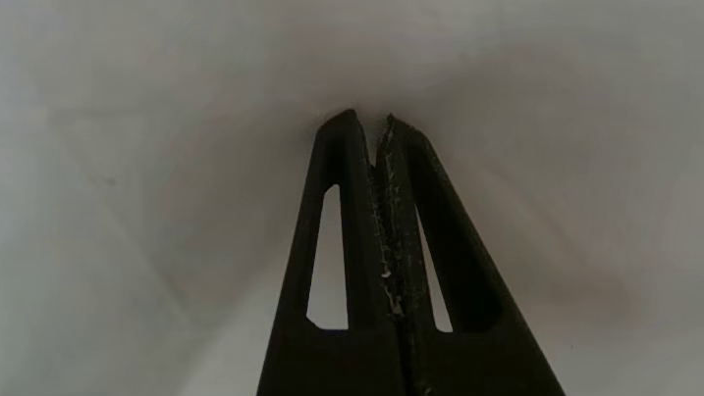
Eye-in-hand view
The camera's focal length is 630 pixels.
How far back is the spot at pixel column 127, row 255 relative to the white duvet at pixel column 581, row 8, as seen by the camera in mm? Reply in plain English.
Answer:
Relative to the white duvet at pixel column 581, row 8, the spot at pixel column 127, row 255 is further back by 41 millimetres.
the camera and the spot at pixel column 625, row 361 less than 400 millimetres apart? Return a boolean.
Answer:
True
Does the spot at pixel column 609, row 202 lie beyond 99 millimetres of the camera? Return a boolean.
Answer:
True
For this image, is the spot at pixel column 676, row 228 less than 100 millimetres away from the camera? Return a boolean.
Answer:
False
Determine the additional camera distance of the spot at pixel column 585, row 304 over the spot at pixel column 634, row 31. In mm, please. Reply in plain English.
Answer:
How much farther the spot at pixel column 585, row 304 is than the spot at pixel column 634, row 31 from the camera: 47 millimetres.
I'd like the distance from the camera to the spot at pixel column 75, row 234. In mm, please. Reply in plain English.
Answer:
The range from the camera to the spot at pixel column 75, row 234 is 162 millimetres.
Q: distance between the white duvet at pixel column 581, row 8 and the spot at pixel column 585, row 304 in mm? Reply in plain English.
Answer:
The segment joining the white duvet at pixel column 581, row 8 and the spot at pixel column 585, row 304 has a length of 83 millimetres.
